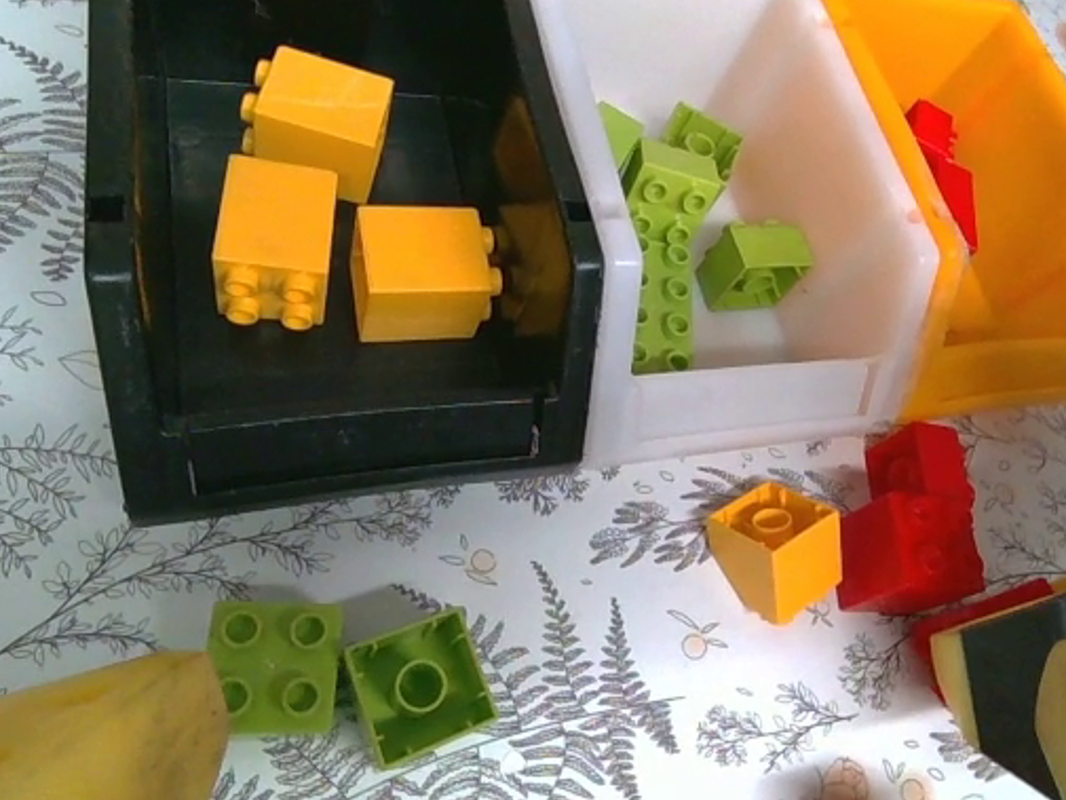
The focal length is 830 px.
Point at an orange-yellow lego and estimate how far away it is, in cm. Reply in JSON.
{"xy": [773, 541], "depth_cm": 26.9}
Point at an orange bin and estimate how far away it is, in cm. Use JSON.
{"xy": [1056, 286], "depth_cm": 35.5}
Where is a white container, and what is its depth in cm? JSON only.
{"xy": [653, 24], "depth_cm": 31.9}
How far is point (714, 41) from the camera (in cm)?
33.5
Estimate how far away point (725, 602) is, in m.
0.275
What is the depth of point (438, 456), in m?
0.228
